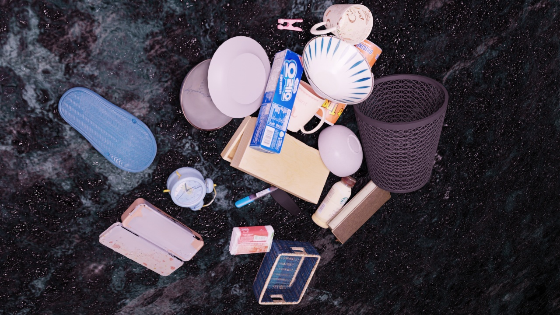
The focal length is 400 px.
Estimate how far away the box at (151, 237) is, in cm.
99.6
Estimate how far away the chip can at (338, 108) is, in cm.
97.2
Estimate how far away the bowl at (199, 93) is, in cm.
85.0
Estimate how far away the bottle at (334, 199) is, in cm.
113.9
